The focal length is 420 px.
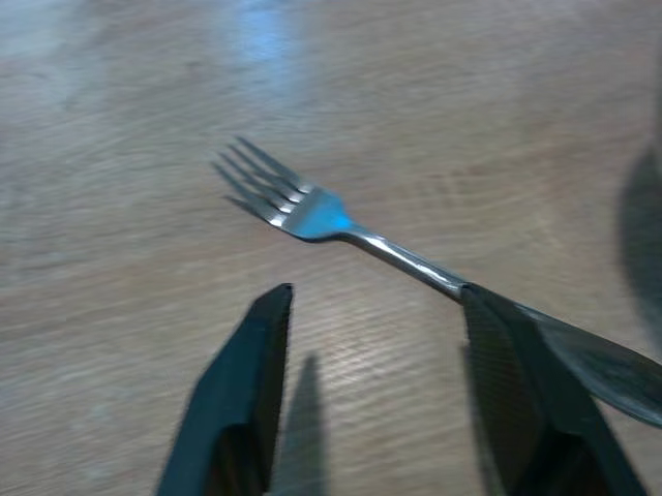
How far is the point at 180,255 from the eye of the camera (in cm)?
15.6

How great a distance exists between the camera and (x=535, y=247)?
13.6cm

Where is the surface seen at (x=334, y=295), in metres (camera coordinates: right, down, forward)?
(0.001, 0.018, 0.137)

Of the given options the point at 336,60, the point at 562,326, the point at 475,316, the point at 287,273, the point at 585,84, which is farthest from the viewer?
the point at 336,60

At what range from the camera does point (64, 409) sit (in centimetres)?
12.7

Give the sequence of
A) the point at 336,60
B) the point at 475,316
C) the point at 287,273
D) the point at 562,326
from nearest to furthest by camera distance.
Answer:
the point at 475,316 < the point at 562,326 < the point at 287,273 < the point at 336,60

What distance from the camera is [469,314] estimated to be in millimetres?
102

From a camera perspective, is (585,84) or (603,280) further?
(585,84)

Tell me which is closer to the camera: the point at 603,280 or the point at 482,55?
the point at 603,280

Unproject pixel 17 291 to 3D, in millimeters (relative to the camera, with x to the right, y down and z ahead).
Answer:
(-118, 19, 156)

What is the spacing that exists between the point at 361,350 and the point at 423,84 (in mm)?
130

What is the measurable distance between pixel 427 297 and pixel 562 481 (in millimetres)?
69

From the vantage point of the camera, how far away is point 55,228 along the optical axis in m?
0.173

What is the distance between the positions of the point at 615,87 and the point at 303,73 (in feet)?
0.462

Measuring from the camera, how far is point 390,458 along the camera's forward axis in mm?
107

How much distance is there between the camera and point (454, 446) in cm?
10.7

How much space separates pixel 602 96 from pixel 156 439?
0.209 meters

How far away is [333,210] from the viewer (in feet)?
0.514

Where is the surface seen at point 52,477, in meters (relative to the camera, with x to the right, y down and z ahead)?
(-0.078, 0.066, 0.116)

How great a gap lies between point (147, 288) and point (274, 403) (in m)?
0.089

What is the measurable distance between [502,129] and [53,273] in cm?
18.6

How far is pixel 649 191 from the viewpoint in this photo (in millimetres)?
143
